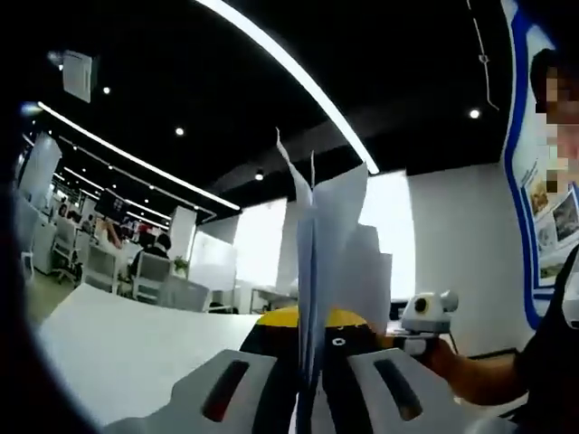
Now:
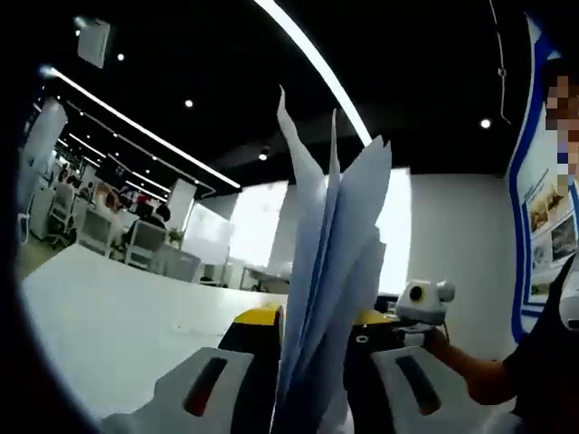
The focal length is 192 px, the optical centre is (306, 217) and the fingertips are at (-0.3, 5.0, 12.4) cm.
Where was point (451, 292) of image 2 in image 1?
[455, 302]
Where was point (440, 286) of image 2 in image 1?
[443, 296]
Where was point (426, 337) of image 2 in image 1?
[428, 344]
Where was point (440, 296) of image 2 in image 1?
[443, 306]
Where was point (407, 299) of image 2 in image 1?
[412, 311]
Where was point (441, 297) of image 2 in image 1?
[444, 307]
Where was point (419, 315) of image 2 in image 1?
[424, 325]
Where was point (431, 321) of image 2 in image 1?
[436, 330]
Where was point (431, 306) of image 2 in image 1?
[436, 317]
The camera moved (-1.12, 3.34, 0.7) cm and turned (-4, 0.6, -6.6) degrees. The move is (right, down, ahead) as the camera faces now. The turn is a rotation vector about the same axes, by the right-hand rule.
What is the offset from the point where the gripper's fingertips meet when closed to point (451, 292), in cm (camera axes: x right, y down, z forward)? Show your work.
Same point in image 1: (455, 302)
Lens distortion: too large to triangulate
Depth by eye ≈ 21.0 cm
Right of the camera ≈ 22.0 cm
Down from the camera ≈ 11.4 cm
Offset = (right, down, depth) - fingertips = (22.0, 11.4, 21.0) - (-0.3, 5.0, 12.4) = (22.3, 6.4, 8.6) cm
Between the fingers? no
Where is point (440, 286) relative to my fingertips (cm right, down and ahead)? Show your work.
Same point in image 1: (443, 296)
Lens distortion: too large to triangulate
Depth by eye ≈ 22.7 cm
Right of the camera ≈ 20.5 cm
Down from the camera ≈ 10.6 cm
Offset = (right, down, depth) - fingertips = (20.5, 10.6, 22.7) - (-0.3, 5.0, 12.4) = (20.8, 5.6, 10.3) cm
Between the fingers? no
